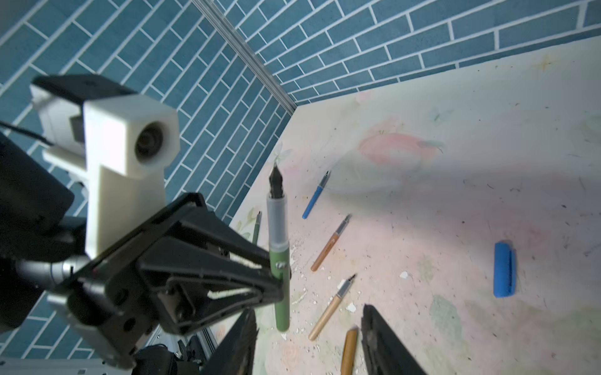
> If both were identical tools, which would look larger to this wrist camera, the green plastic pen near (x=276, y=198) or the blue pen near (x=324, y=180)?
the green plastic pen
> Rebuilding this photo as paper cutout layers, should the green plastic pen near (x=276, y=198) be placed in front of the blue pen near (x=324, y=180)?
yes
